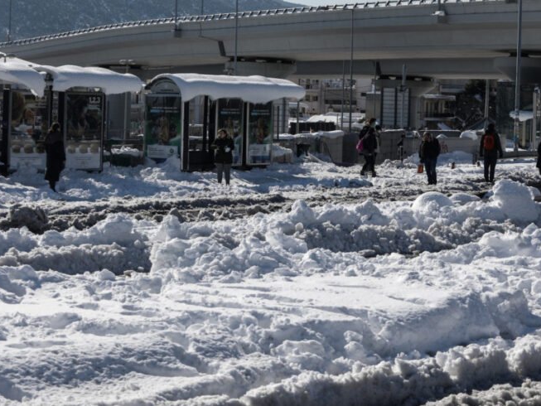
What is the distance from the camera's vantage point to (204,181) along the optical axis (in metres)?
30.9

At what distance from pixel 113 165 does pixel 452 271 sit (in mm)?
19946

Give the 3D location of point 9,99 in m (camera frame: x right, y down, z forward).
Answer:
(-6.07, -2.42, 28.31)

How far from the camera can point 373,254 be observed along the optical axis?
16.9 m

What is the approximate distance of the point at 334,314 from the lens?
1085 cm

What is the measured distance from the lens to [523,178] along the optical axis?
113 ft

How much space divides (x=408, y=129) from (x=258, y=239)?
60.1 meters

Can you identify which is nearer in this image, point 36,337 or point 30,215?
point 36,337

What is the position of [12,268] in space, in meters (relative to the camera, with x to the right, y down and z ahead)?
(-2.65, 0.68, 12.49)

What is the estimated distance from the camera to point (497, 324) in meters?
11.4

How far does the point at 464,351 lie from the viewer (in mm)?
10081

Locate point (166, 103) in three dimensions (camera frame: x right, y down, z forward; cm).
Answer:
(-275, -261, 3211)

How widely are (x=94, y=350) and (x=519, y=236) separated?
934 cm

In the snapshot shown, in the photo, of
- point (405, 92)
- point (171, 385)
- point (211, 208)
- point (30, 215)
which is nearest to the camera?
point (171, 385)

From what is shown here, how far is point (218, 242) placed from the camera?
1540 centimetres

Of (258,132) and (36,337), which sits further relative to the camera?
(258,132)

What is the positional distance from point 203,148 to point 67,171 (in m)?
4.96

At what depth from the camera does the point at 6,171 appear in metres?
28.6

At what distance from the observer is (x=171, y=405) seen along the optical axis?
26.6 ft

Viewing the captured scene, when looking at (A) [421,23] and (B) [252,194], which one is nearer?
(B) [252,194]

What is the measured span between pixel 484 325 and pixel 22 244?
6.53m

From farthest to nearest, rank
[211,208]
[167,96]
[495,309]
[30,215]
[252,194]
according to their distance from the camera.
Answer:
[167,96]
[252,194]
[211,208]
[30,215]
[495,309]

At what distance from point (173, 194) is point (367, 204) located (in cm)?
820
